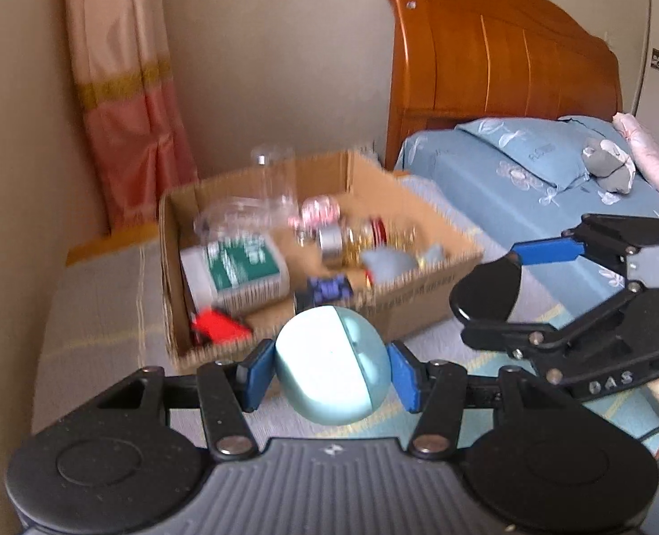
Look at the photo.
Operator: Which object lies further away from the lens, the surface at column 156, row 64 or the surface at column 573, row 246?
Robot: surface at column 156, row 64
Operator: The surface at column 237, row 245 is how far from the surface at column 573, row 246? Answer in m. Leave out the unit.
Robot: 0.270
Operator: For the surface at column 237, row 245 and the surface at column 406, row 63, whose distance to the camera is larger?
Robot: surface at column 406, row 63
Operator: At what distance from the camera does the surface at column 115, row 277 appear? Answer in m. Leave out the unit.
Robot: 0.341
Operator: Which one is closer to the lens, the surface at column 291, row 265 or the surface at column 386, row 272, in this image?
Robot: surface at column 386, row 272
